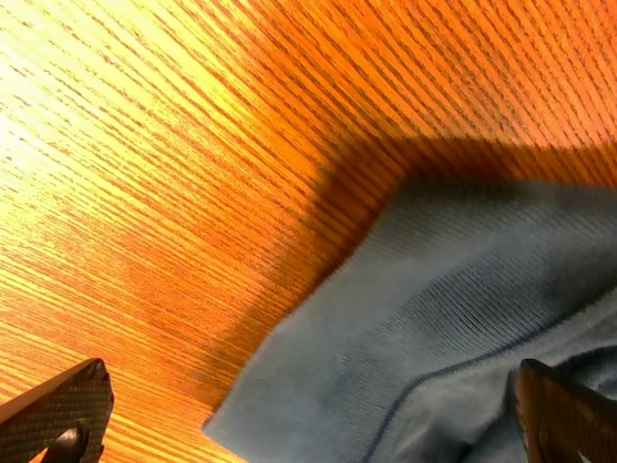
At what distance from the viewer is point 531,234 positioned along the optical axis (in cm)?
12.1

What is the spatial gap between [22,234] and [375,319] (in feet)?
0.357

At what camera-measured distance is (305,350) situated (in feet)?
0.487

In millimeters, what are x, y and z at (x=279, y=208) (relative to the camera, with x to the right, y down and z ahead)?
(-8, -6, 117)

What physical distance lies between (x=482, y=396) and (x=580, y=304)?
2.15 inches

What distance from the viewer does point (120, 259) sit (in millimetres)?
123

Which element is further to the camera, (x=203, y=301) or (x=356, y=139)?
(x=203, y=301)

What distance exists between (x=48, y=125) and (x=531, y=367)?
0.404ft

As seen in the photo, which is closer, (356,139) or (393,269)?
(356,139)

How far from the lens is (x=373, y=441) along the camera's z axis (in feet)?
0.586

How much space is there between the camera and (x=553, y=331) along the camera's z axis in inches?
5.54

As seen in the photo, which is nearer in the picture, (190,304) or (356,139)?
(356,139)

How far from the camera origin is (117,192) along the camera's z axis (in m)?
0.111

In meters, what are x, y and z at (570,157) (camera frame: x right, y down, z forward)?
(0.072, -0.020, 0.112)

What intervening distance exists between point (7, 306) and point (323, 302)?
9.9cm

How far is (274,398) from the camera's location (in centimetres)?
16.4

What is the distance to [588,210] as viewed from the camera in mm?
118
